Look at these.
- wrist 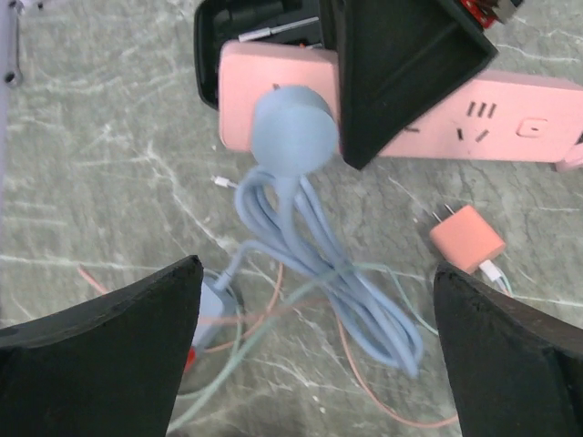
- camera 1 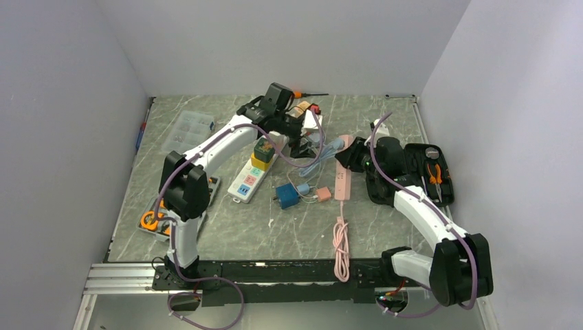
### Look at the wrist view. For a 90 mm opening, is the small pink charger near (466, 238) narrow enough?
yep

